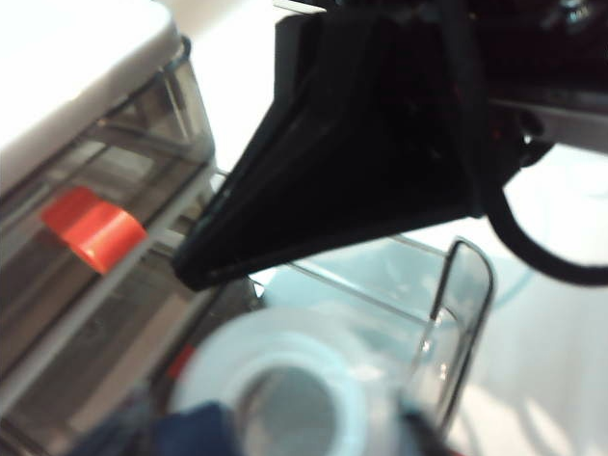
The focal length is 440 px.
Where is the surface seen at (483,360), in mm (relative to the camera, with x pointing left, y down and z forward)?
(-88, 65, 215)

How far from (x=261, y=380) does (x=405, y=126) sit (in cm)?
7.9

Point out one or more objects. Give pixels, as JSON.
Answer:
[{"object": "transparent tape", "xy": [295, 383]}]

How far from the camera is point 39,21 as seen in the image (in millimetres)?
135

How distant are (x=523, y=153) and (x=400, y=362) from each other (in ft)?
0.45

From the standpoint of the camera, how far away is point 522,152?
0.371 ft

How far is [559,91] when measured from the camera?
0.302ft

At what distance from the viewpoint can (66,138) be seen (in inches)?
4.23

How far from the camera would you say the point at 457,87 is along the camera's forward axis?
0.297 feet

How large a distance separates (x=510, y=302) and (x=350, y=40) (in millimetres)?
186

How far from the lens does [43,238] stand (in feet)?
0.38

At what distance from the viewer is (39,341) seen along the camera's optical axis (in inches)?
4.75

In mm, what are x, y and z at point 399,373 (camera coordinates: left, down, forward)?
(-47, 72, 215)

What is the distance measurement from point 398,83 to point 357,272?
0.515ft

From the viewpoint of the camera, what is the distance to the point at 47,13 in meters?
0.14

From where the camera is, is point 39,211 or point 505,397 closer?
point 39,211

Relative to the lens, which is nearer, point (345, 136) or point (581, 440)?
point (345, 136)

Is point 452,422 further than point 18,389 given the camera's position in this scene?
Yes
